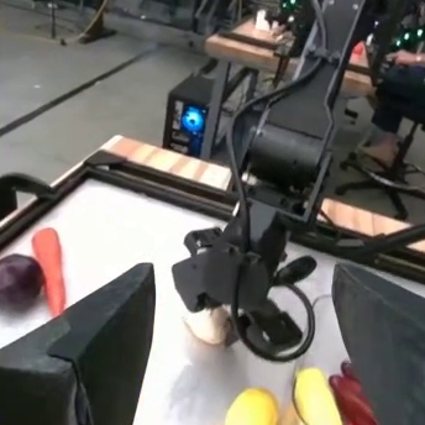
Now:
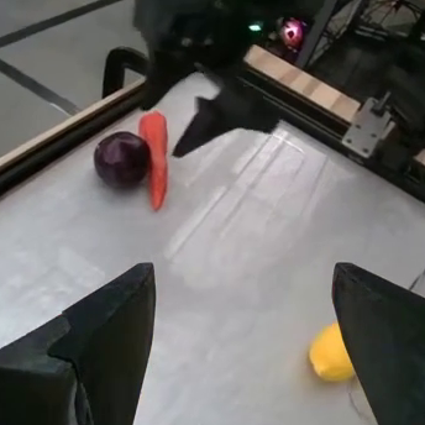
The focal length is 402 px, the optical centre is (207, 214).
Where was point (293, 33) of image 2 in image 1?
[194, 120]
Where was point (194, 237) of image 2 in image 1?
hidden
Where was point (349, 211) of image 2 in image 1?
hidden
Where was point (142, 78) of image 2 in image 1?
[33, 197]
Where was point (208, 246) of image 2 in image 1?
hidden
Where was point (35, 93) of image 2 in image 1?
out of view
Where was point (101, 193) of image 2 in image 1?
out of view
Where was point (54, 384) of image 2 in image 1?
on the gripper
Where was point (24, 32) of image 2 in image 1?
out of view
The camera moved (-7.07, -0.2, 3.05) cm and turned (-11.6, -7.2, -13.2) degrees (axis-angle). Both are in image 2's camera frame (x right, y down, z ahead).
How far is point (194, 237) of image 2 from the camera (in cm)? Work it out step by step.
Match in image 1: hidden, so can't triangulate
Estimated depth ≈ 47.4 cm
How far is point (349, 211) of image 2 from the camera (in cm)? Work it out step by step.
Match in image 1: hidden, so can't triangulate
Estimated depth ≈ 57.3 cm
